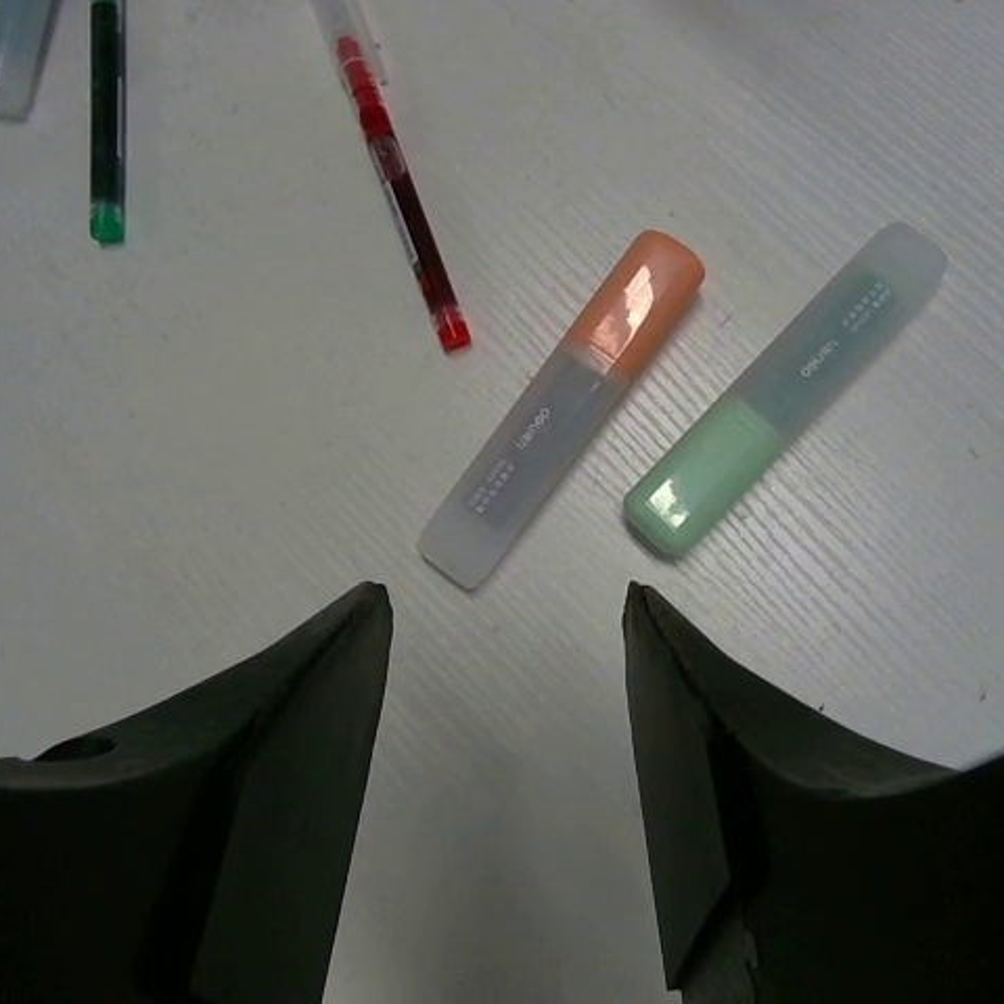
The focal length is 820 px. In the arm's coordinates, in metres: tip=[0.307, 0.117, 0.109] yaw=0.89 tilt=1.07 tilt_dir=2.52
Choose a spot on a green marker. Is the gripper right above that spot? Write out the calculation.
Green marker: at (877, 293)
Spot straight below the gripper: (552, 627)
Error right in the picture: about 0.094 m
Error up in the picture: about 0.093 m
Picture right, in the arm's axes = (cos(yaw), sin(yaw)) = (cos(0.89), sin(0.89)) = (0.629, 0.777)
Picture up, in the arm's axes = (-sin(yaw), cos(yaw)) = (-0.777, 0.629)
Move = error right * picture right + error up * picture up = 0.094 * (0.629, 0.777) + 0.093 * (-0.777, 0.629) = (-0.013, 0.132) m
Target = tip + move = (0.307, 0.117) + (-0.013, 0.132) = (0.294, 0.249) m
Distance to move = sqrt((-0.013)^2 + 0.132^2) = 0.133 m
Lined up (within 0.02 m)? 0.133 >= 0.02, so no
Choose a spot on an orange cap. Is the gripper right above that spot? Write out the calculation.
Orange cap: at (620, 329)
Spot straight below the gripper: (552, 627)
Error right in the picture: about 0.021 m
Error up in the picture: about 0.084 m
Picture right, in the arm's axes = (cos(yaw), sin(yaw)) = (cos(0.89), sin(0.89)) = (0.629, 0.777)
Picture up, in the arm's axes = (-sin(yaw), cos(yaw)) = (-0.777, 0.629)
Move = error right * picture right + error up * picture up = 0.021 * (0.629, 0.777) + 0.084 * (-0.777, 0.629) = (-0.052, 0.069) m
Target = tip + move = (0.307, 0.117) + (-0.052, 0.069) = (0.255, 0.186) m
Distance to move = sqrt((-0.052)^2 + 0.069^2) = 0.086 m
Lined up (within 0.02 m)? 0.086 >= 0.02, so no
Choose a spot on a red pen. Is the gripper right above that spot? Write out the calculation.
Red pen: at (411, 224)
Spot straight below the gripper: (552, 627)
Error right in the picture: about -0.045 m
Error up in the picture: about 0.126 m
Picture right, in the arm's axes = (cos(yaw), sin(yaw)) = (cos(0.89), sin(0.89)) = (0.629, 0.777)
Picture up, in the arm's axes = (-sin(yaw), cos(yaw)) = (-0.777, 0.629)
Move = error right * picture right + error up * picture up = -0.045 * (0.629, 0.777) + 0.126 * (-0.777, 0.629) = (-0.126, 0.044) m
Target = tip + move = (0.307, 0.117) + (-0.126, 0.044) = (0.181, 0.161) m
Distance to move = sqrt((-0.126)^2 + 0.044^2) = 0.133 m
Lined up (within 0.02 m)? 0.133 >= 0.02, so no
